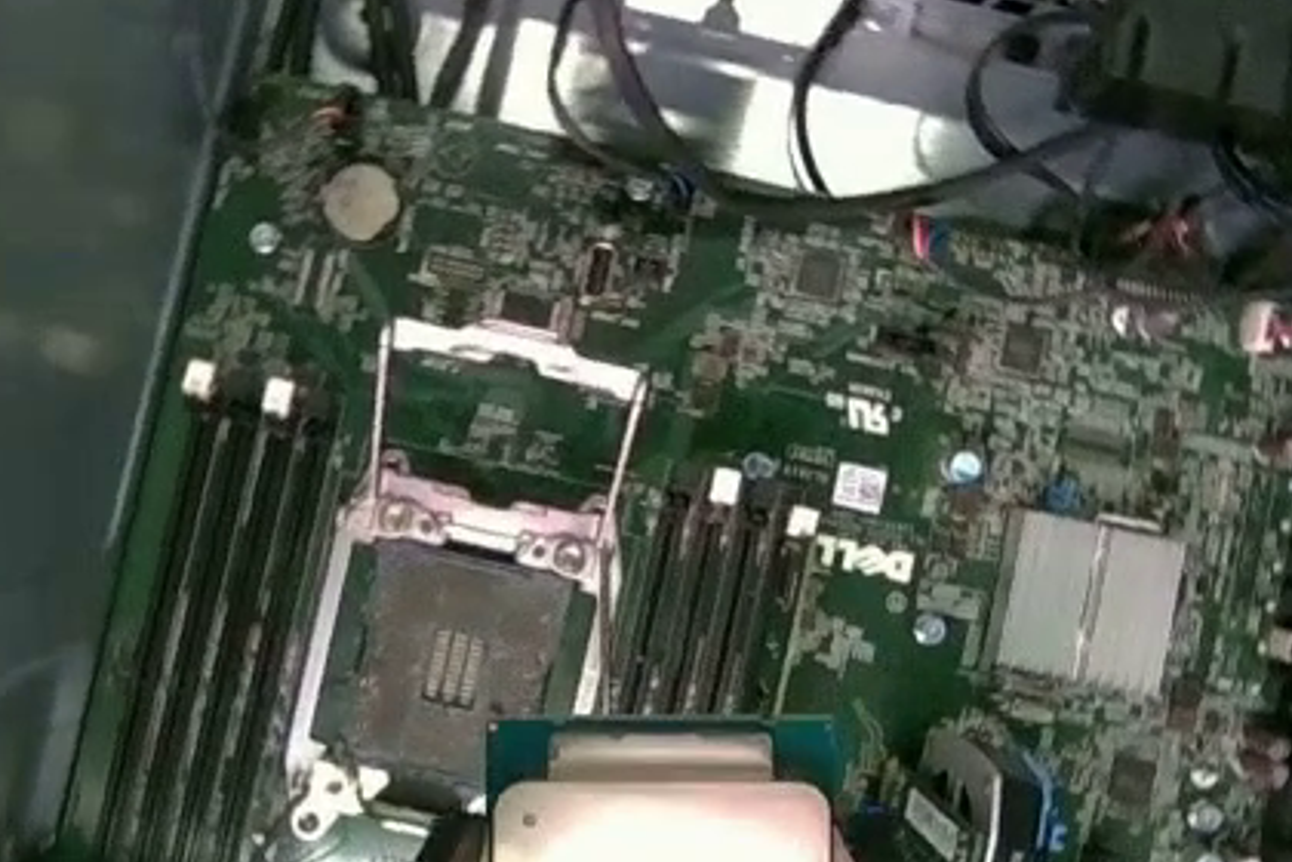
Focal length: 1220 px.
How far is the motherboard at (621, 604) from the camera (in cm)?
32.0
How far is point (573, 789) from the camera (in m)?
0.153
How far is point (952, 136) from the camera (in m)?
0.345
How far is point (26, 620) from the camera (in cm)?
27.3
